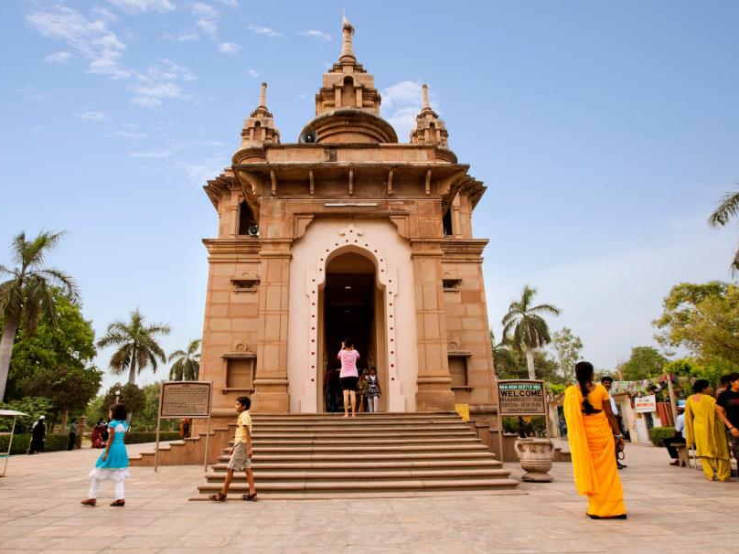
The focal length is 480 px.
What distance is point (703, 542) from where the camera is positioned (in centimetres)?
493

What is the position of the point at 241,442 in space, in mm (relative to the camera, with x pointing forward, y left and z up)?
(7551, 2017, -2591)

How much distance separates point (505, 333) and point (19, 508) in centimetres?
3890

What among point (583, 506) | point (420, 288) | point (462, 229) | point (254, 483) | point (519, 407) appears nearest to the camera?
point (583, 506)

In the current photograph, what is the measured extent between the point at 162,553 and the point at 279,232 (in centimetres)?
992

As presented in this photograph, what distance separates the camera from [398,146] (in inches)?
588

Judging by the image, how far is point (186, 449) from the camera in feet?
45.2

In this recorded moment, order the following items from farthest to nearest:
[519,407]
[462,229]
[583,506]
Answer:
[462,229]
[519,407]
[583,506]

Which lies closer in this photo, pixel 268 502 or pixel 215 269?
pixel 268 502

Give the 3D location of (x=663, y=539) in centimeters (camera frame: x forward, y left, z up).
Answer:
(506, -295, -264)

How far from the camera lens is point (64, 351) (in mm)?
38183

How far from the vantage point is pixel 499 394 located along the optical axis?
37.2ft

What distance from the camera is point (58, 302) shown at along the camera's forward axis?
37524 millimetres

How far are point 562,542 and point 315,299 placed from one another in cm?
924

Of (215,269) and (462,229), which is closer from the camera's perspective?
(215,269)

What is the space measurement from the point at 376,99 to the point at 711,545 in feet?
64.9

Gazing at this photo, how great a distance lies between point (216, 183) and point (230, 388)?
35.8 ft

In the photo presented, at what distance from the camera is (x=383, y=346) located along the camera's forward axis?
1540 cm

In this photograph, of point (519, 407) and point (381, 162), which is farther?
point (381, 162)

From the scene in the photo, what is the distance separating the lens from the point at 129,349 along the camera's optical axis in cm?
4084

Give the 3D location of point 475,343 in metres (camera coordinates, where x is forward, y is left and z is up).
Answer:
(18.71, -3.99, -2.51)

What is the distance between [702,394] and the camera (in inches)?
399

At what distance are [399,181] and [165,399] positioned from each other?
29.2ft
